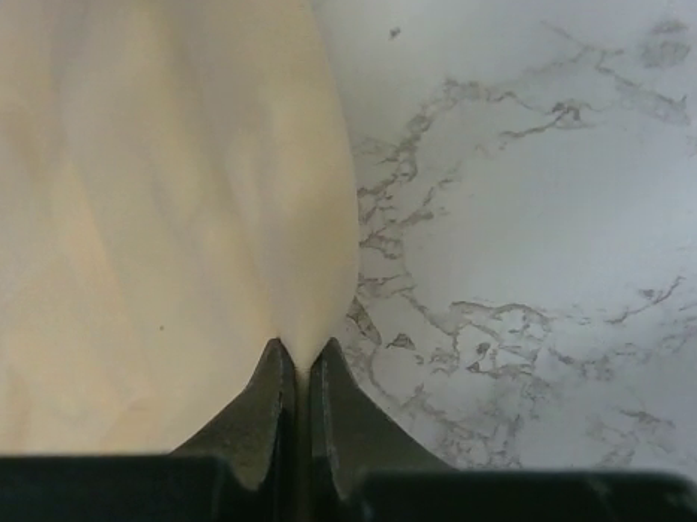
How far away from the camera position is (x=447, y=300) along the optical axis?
0.22m

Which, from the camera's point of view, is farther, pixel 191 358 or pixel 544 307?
pixel 191 358

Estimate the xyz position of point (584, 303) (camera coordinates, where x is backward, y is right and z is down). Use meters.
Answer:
(-0.193, 0.076, 0.014)

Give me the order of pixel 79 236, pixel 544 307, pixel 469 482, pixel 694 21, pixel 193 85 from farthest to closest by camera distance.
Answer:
pixel 79 236, pixel 193 85, pixel 544 307, pixel 694 21, pixel 469 482

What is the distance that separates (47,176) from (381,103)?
19.1 centimetres

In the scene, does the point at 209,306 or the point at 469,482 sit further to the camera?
the point at 209,306

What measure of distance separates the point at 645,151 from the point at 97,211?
235mm

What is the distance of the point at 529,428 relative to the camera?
208 mm

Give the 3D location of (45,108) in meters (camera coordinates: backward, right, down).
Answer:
(-0.293, -0.156, -0.079)

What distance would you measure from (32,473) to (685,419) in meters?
0.20

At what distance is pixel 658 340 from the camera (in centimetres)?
18.4

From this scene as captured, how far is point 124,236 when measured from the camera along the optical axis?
274 mm

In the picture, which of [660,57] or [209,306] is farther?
[209,306]

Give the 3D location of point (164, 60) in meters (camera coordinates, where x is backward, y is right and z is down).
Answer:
(-0.240, -0.076, -0.083)

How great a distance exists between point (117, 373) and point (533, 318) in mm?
204

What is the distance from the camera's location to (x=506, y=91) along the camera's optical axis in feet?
0.64

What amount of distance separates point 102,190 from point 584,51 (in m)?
0.21

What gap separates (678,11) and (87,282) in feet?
0.89

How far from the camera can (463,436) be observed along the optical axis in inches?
8.66

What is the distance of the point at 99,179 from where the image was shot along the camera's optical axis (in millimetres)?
276

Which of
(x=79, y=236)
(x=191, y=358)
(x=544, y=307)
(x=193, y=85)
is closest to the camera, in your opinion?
(x=544, y=307)

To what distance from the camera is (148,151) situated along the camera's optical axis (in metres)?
0.26

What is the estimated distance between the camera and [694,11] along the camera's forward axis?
16.8 centimetres
